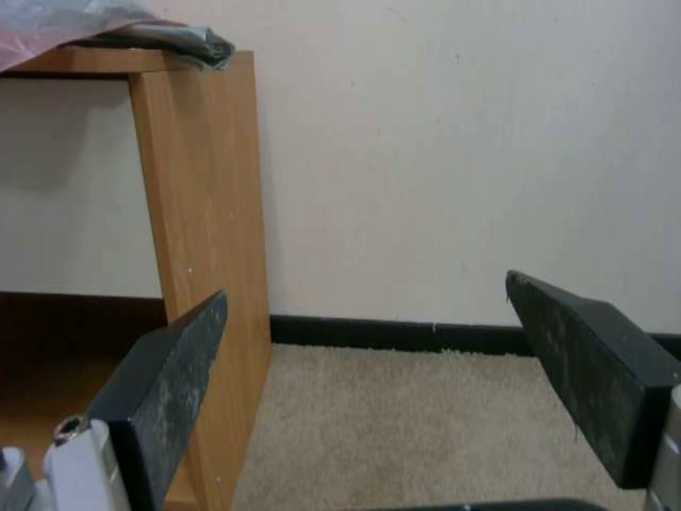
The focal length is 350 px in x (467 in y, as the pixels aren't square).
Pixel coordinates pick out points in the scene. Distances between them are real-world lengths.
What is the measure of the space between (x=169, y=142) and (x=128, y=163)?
0.123 ft

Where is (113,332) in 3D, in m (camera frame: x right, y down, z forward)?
(-0.431, 0.106, 0.652)

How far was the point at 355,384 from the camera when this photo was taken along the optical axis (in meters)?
0.696

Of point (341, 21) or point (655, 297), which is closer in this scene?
point (341, 21)

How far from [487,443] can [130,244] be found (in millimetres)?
588

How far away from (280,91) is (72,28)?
390 mm

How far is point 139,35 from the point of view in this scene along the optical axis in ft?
0.955

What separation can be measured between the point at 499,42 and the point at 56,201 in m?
0.643

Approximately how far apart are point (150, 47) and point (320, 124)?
36.5 cm

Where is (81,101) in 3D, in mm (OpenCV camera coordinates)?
(-212, -96, 280)

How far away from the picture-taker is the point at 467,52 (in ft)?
1.948

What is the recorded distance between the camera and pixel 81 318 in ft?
2.232

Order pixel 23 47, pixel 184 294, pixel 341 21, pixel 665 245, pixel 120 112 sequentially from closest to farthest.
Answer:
1. pixel 23 47
2. pixel 120 112
3. pixel 184 294
4. pixel 341 21
5. pixel 665 245

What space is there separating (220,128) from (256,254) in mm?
213

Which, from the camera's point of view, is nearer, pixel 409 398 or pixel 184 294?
pixel 184 294

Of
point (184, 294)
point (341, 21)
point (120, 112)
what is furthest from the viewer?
point (341, 21)

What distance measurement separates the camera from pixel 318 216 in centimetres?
69.7

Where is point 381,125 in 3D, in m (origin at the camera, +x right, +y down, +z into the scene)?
(0.074, -0.182, 0.636)

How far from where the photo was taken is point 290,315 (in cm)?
77.3

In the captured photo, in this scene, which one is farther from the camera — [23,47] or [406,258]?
[406,258]

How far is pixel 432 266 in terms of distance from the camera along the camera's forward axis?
28.74 inches

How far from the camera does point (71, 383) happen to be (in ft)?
1.818

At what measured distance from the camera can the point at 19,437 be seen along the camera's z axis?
0.478 meters
